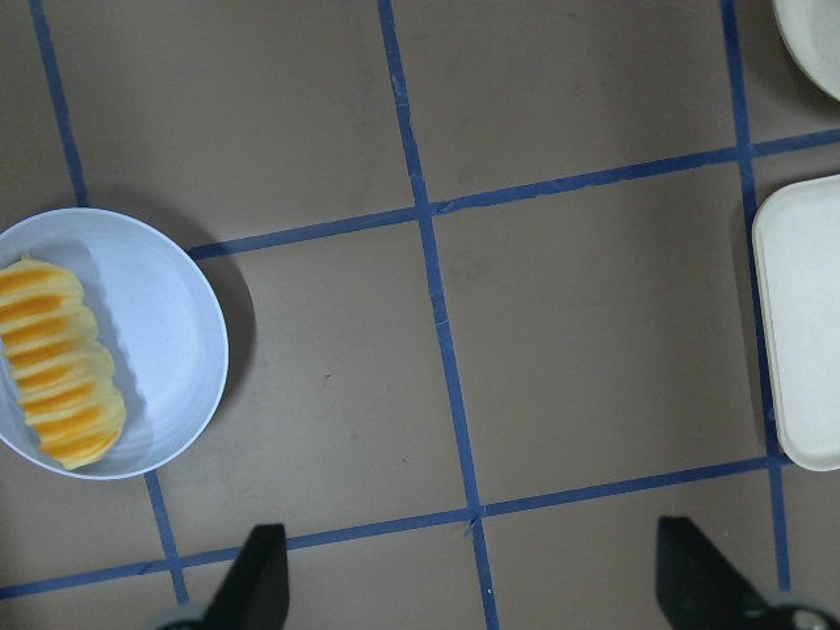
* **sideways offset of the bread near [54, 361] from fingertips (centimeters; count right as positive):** -26.9
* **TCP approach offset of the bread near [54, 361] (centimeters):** 26.3
